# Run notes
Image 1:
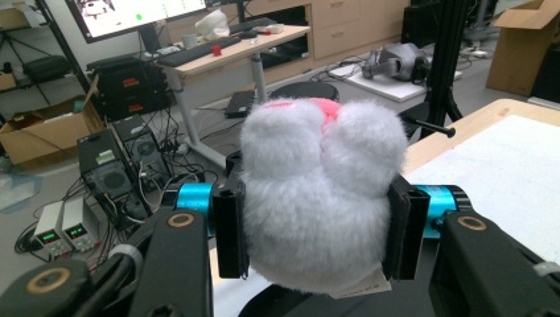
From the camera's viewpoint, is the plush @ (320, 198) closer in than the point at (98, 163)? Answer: yes
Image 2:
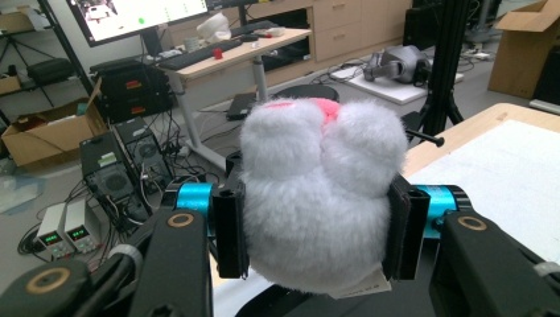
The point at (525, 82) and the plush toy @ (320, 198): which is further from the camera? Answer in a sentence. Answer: The point at (525, 82) is further.
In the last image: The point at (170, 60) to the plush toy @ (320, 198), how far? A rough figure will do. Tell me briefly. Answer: Looks like 5 ft.
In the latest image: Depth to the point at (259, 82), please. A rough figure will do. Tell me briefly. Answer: Depth: 6 ft.
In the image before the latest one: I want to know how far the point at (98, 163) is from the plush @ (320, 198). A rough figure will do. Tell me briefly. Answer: Best guess: 4 ft.
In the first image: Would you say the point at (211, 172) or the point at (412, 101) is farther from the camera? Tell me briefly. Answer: The point at (412, 101), by depth.
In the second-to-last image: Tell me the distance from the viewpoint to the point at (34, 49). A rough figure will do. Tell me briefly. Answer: Somewhere near 7 ft.
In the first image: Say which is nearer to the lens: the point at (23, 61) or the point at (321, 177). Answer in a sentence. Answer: The point at (321, 177) is in front.
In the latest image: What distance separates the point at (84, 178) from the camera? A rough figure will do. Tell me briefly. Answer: Depth: 4 ft.
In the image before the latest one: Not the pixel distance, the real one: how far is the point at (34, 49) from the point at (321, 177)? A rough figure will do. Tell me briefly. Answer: About 10 ft.
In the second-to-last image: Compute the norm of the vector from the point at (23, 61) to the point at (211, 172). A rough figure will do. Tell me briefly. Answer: Close to 6 ft.
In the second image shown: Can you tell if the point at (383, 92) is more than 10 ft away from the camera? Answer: no
